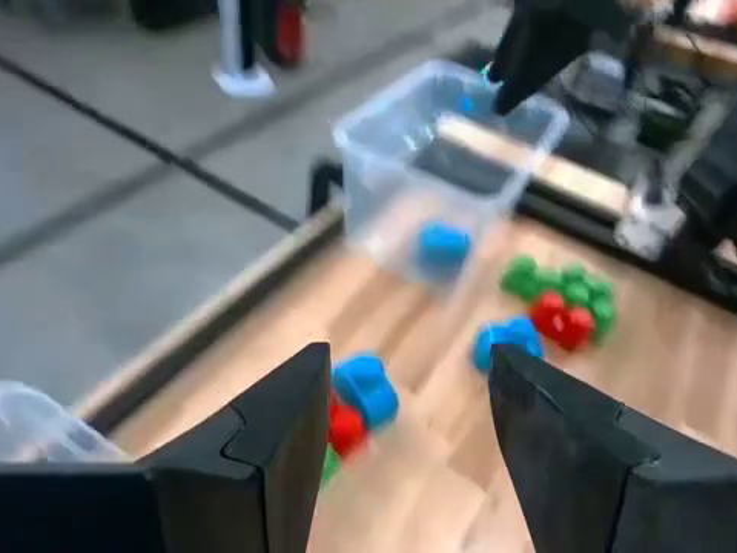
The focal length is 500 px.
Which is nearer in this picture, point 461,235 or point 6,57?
point 461,235

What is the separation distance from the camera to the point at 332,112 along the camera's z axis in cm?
263.3

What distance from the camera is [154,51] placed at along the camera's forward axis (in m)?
2.910

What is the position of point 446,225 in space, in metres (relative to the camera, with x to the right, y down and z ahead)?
(0.074, -0.049, 0.475)

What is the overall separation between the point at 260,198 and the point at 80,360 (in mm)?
918

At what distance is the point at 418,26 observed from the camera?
12.163 feet

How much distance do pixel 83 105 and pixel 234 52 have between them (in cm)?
79.3

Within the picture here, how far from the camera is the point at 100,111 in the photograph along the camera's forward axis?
2381mm

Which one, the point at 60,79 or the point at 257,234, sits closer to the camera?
the point at 257,234

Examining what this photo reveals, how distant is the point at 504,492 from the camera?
0.408 metres

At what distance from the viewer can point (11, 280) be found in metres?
1.592

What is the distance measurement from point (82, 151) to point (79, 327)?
1017 mm

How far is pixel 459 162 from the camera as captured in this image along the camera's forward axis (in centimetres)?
72.8

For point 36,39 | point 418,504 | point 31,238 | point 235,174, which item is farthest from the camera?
point 36,39

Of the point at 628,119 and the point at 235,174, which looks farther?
the point at 628,119

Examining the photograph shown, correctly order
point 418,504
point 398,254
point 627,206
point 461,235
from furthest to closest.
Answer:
point 627,206 → point 398,254 → point 461,235 → point 418,504

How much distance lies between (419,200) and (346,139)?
95 millimetres

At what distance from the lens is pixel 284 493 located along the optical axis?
68 millimetres

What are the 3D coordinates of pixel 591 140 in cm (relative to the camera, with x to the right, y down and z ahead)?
(108.0, -65.6, 238.9)

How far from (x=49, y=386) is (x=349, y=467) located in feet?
4.152

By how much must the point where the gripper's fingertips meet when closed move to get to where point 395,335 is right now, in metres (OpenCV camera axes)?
(0.017, 0.041, 0.403)

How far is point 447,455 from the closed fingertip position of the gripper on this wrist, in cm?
34.9

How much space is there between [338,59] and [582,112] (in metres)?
1.518

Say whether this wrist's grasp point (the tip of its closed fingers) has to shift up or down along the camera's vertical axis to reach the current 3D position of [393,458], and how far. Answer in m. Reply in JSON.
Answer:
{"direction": "down", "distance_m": 0.134}

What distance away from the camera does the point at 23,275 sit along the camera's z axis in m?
1.609

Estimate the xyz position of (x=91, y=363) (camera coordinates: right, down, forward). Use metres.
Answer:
(-0.786, 0.246, 1.403)

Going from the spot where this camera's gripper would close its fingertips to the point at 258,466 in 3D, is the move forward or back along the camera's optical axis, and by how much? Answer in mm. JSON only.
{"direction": "back", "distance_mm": 51}
